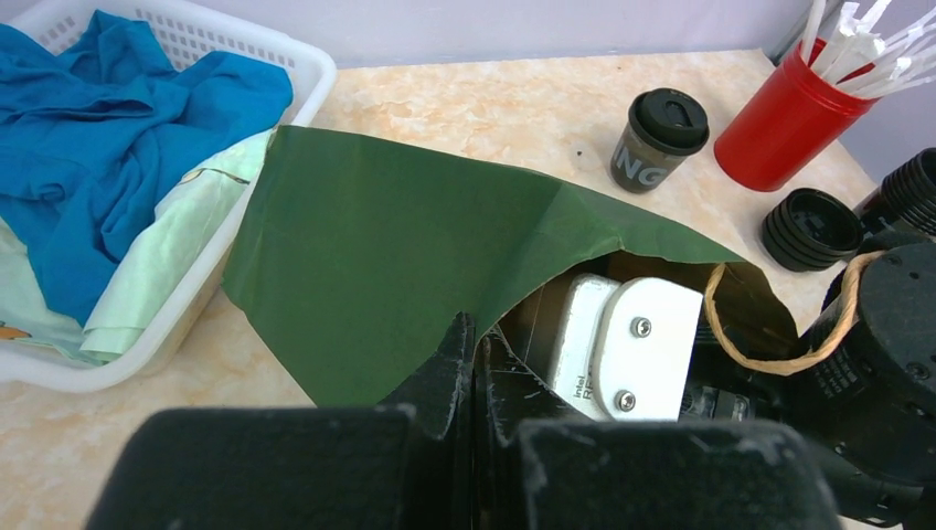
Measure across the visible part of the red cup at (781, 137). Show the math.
Physical size ≈ 14.9 cm
Edges: (742, 184), (828, 83)
Size in pixels = √((828 - 742)² + (184 - 83)²) = 133 px
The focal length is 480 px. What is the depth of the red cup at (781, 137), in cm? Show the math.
Depth = focal length · physical size / size in pixels = 480 · 14.9 / 133 = 53.8 cm
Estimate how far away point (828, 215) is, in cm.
55.3
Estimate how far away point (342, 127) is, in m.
0.550
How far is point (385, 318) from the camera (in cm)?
18.4
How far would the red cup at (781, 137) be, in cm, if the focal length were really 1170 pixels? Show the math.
Depth = focal length · physical size / size in pixels = 1170 · 14.9 / 133 = 131.1 cm
